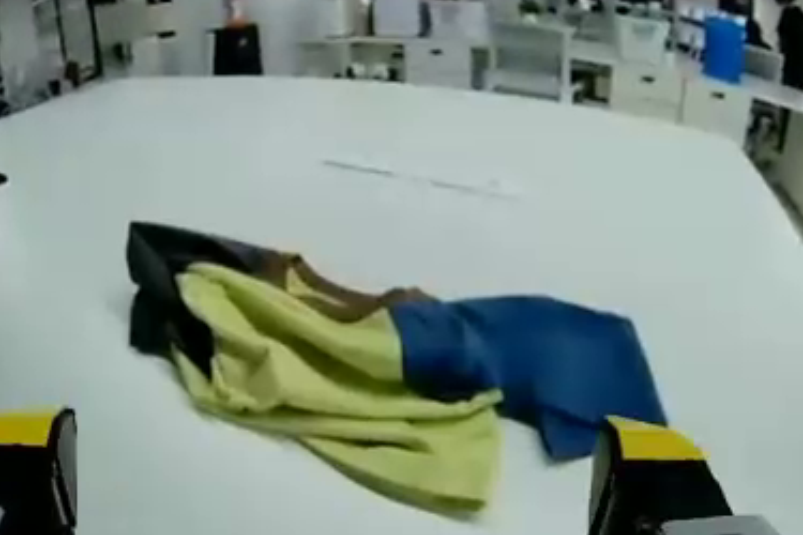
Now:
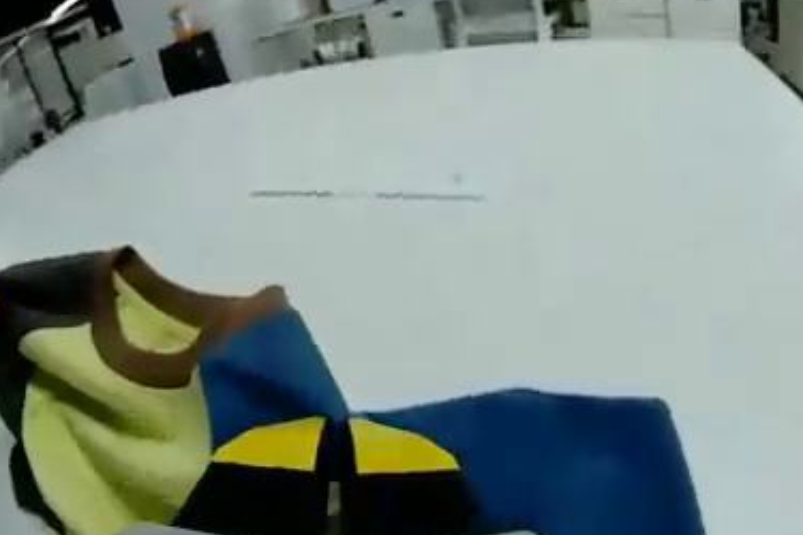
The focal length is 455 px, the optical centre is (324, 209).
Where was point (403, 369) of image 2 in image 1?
[455, 283]
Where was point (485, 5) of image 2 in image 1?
[517, 61]
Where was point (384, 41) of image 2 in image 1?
[418, 72]
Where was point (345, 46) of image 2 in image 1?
[377, 68]
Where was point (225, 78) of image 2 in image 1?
[261, 71]
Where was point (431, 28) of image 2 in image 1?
[464, 71]
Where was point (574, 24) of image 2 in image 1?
[595, 97]
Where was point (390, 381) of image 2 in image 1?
[446, 289]
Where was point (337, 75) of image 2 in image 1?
[388, 91]
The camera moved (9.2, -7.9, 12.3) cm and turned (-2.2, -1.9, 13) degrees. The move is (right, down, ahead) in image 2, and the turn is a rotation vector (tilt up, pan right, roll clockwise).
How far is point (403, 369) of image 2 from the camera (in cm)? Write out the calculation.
Same point in image 1: (455, 283)
Lens distortion: too large to triangulate
Estimated depth: about 27.1 cm
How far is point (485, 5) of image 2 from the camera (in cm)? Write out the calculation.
Same point in image 1: (517, 61)
Lens distortion: too large to triangulate
Estimated depth: about 197.6 cm
